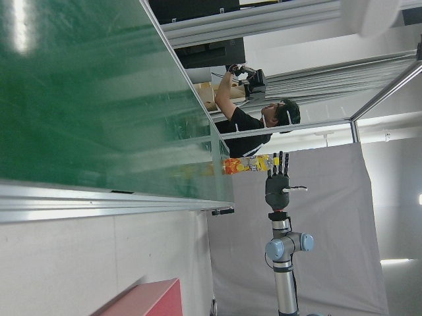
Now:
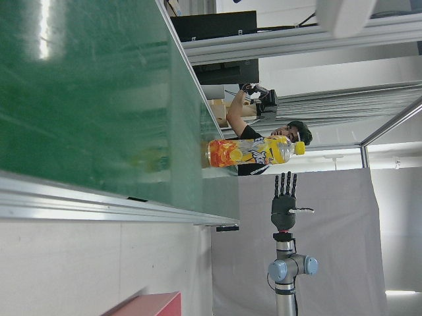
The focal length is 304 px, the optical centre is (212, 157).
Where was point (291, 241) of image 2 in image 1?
[286, 220]
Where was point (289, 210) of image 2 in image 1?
[283, 190]
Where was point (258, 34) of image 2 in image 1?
[241, 11]
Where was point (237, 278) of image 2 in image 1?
[236, 259]
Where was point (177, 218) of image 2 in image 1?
[168, 207]
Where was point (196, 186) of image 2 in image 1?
[187, 173]
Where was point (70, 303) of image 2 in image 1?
[67, 299]
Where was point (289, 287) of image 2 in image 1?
[286, 264]
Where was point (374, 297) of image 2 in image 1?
[369, 267]
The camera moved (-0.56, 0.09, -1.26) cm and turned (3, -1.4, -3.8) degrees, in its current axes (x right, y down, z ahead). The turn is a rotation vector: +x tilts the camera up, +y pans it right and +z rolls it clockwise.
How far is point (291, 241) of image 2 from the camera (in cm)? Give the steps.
Same point in image 1: (286, 220)
Lens distortion: small
Corrected for the turn = (286, 220) rotated by (-3, 1.4, 3.8) degrees = (290, 242)
Disparity in x = 290 - 291 = -1 px, too small to triangulate
Depth ≈ 137.9 cm
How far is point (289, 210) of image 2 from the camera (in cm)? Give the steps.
Same point in image 1: (283, 190)
Lens distortion: small
Corrected for the turn = (283, 190) rotated by (-3, 1.4, 3.8) degrees = (289, 211)
Disparity in y = 211 - 210 = 1 px, too small to triangulate
Depth ≈ 138.0 cm
